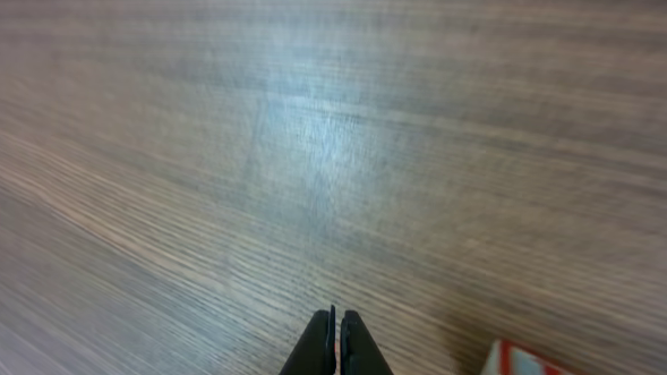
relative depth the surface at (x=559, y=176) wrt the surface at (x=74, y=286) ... -108 mm.
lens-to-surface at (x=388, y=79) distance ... 142 mm.
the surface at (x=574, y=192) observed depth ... 114 mm.
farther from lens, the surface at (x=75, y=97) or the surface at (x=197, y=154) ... The surface at (x=75, y=97).
